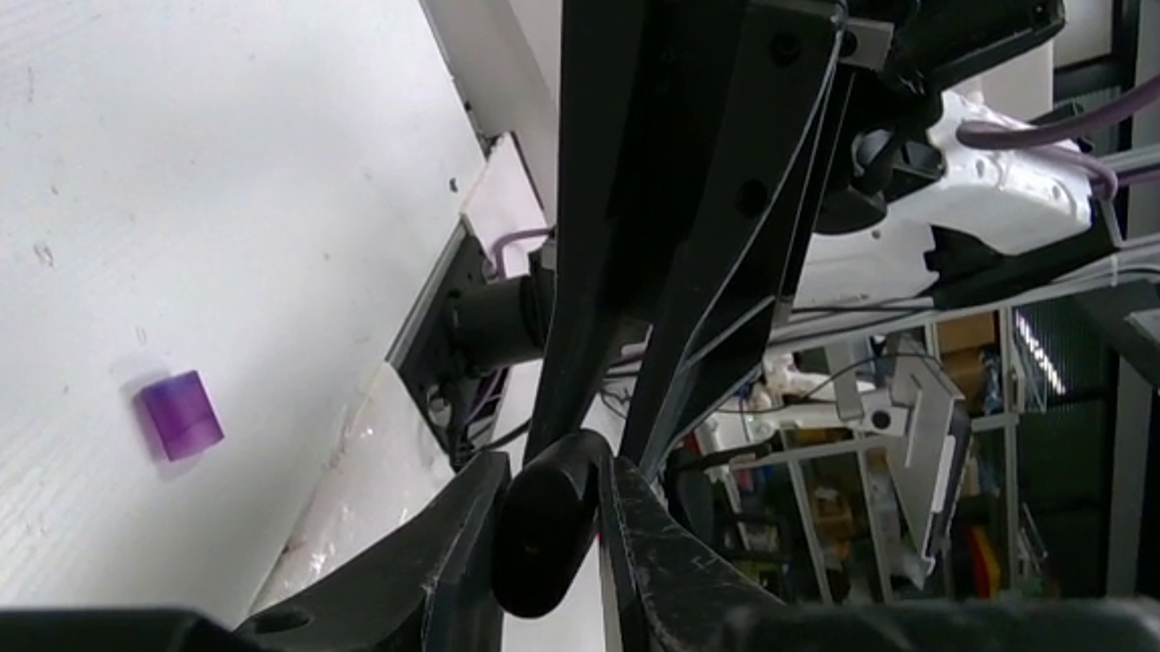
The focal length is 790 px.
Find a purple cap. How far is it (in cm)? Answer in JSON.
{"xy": [179, 405], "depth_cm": 31.1}
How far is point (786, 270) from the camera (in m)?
0.229
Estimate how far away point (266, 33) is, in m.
0.434
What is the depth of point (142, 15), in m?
0.346
